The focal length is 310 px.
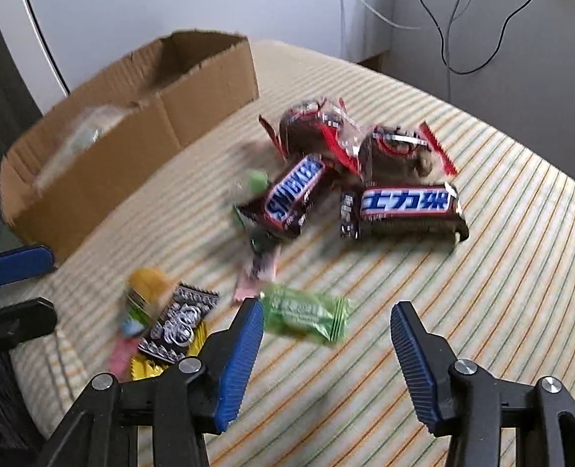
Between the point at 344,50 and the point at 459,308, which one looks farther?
the point at 344,50

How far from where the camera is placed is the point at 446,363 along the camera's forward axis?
0.07 meters

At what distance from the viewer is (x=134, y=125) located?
0.19m

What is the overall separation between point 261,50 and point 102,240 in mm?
303

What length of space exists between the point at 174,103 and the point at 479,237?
234mm

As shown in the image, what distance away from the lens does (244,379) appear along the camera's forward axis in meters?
0.09

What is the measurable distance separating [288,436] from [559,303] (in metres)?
0.17

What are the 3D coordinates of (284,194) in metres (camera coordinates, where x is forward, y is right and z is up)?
(0.173, -0.002, 0.022)

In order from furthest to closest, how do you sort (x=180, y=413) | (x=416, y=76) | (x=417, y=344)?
(x=416, y=76) > (x=417, y=344) > (x=180, y=413)

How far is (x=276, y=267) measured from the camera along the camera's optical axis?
0.17 meters

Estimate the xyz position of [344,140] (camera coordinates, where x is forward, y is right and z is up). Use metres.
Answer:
(0.193, 0.037, 0.061)

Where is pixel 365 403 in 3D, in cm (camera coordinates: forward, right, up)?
(12.4, 3.4, -7.9)

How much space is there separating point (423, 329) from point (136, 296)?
0.469 ft

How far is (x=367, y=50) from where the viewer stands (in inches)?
21.76

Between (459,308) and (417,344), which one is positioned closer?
(417,344)

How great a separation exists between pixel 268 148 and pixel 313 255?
103mm

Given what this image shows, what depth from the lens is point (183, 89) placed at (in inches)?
8.26

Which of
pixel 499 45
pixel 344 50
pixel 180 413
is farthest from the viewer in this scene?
pixel 344 50

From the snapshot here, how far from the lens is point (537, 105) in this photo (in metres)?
0.38

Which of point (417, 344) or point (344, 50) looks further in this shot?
point (344, 50)

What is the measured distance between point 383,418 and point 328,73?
1.010 feet

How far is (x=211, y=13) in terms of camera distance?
32.6 centimetres

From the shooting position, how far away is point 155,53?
31.2 cm
